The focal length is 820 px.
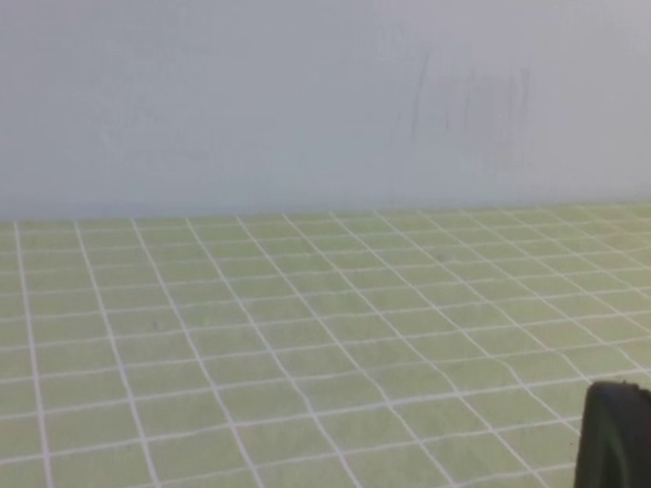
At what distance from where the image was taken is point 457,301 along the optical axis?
74.6 centimetres

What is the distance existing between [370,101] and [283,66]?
11.0 centimetres

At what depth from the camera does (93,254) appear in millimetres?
807

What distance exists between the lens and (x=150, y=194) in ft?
2.921

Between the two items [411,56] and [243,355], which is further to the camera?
[411,56]

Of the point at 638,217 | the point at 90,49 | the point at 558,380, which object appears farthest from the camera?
the point at 638,217

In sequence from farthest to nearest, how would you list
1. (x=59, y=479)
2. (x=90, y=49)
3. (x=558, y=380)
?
(x=90, y=49) → (x=558, y=380) → (x=59, y=479)

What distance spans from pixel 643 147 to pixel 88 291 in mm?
732

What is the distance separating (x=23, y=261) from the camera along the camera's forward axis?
0.778 meters

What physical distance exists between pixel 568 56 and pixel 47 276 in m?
0.638

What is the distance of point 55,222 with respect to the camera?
2.898ft

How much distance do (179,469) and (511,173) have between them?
66.5 cm

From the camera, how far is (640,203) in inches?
43.08

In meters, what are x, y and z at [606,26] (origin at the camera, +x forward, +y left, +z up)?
(0.984, -0.332, 0.257)

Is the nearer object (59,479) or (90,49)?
(59,479)

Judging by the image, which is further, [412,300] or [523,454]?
[412,300]

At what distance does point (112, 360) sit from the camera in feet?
1.981

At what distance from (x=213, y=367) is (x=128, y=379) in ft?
0.200

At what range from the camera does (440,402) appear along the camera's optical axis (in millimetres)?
572

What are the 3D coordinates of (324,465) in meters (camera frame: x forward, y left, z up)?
(0.495, 0.001, -0.134)

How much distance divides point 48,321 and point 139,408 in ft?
0.524

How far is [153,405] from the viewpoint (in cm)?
55.0

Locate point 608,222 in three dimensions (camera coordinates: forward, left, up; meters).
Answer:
(1.010, -0.346, 0.026)
